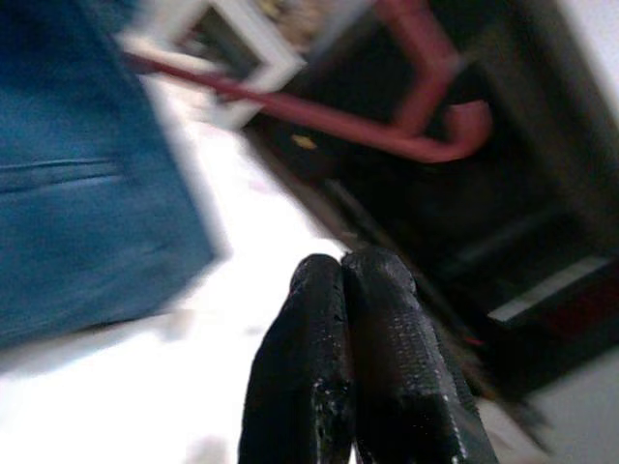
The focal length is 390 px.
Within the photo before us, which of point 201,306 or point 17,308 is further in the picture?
point 201,306

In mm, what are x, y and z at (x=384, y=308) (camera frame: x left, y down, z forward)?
(-13, 14, 68)

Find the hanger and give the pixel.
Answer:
(406, 125)

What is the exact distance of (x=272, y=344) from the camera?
0.066 metres

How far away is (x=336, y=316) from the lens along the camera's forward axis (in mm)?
68

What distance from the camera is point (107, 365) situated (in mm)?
182

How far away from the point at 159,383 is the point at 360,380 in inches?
6.70

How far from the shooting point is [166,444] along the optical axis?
0.178 meters

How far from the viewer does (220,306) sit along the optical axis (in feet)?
0.948

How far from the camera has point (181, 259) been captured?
0.203m

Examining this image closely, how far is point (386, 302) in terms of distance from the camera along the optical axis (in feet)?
0.230

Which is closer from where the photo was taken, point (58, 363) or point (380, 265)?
point (380, 265)

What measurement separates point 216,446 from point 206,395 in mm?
26

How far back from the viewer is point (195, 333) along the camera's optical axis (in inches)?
9.78

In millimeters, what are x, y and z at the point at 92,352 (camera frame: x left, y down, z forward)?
(102, 59, 181)

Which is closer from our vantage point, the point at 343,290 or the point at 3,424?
the point at 343,290

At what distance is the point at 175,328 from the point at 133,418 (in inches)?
2.77
